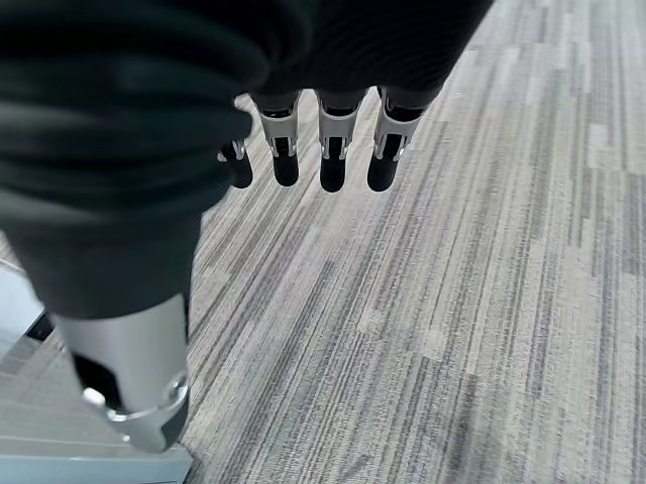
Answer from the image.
How much distance separates the camera from the point at (563, 246) (cm)? Tell me briefly. The point at (563, 246) is at a depth of 48.2 centimeters.
How much distance separates the camera from the point at (29, 152) (cm)? Tell me briefly. Looking through the camera, the point at (29, 152) is about 4.2 centimeters away.
What is the direct line distance between the point at (499, 372) and the point at (563, 246) (cm)? Tell me briefly. The point at (563, 246) lies at a distance from the point at (499, 372) of about 22.2 centimeters.
dist the point at (199, 407) to the point at (470, 136) (cm)? Tell me briefly. As the crow flies, the point at (199, 407) to the point at (470, 136) is 72.8 centimeters.
